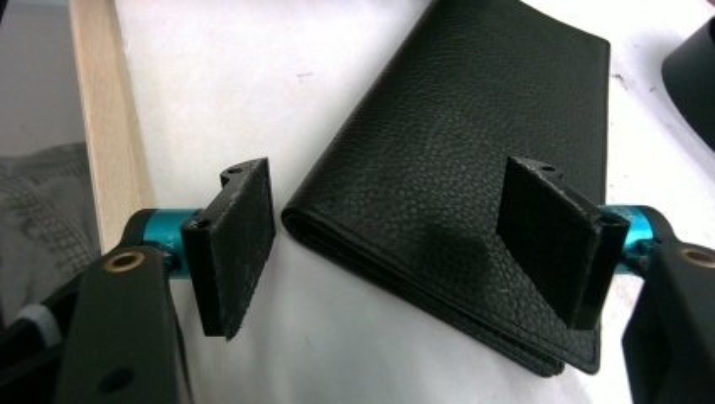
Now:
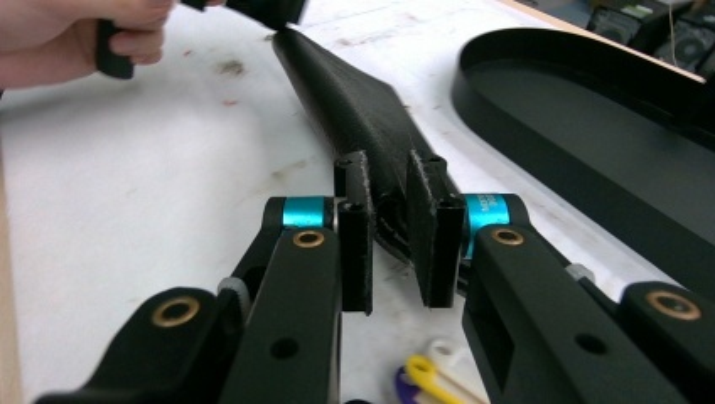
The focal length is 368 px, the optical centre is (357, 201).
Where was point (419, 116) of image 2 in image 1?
[633, 95]
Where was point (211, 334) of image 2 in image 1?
on the gripper
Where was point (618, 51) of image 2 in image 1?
out of view
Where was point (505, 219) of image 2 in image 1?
on the gripper
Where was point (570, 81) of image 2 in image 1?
out of view
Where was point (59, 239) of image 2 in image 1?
[211, 114]
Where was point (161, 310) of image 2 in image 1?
on the gripper
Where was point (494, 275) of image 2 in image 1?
on the gripper
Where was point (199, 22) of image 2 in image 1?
out of view
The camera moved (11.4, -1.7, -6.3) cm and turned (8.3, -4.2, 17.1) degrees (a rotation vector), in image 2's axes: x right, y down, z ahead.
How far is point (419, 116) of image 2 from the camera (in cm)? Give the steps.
Same point in image 1: (633, 95)
Lens distortion: small
With the camera's turn undone = (633, 95) rotated by (-8.3, 4.2, -17.1) degrees = (626, 66)
Parallax in x = 626 − 419 = 207 px
Pixels from centre = 626 − 357 = 269 px
Depth = (focal length × move right − pixels from centre × move ahead) / parallax = (368 × 11.4 − 269 × (-6.3)) / 207 = (4195.2 − (-1694.7)) / 207 = 5889.9 / 207 = 28.5 cm
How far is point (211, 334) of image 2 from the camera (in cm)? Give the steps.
Same point in image 1: it moves with the camera, so can't triangulate
Estimated depth ≈ 5.3 cm
